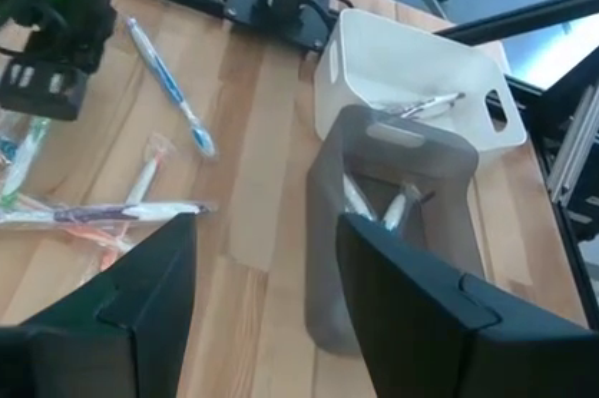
How far ahead of the fingertips, in the direction they point, is the toothbrush near (145, 46)? Round it.
=> 39 cm.
gripper axis vs the toothbrush near (145, 46): inside 5 cm? Reply YES or NO.
=> NO.
